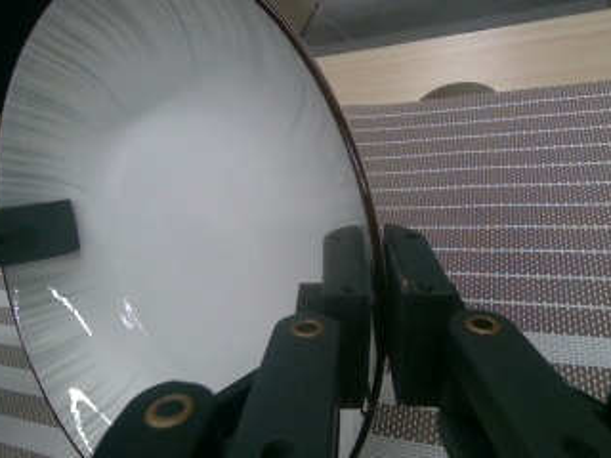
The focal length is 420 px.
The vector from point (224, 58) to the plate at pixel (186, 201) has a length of seven centimetres.
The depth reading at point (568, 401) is five centimetres.
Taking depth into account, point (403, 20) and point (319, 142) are one hundred eighty-three centimetres apart.
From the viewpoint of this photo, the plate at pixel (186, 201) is eighteen centimetres away.
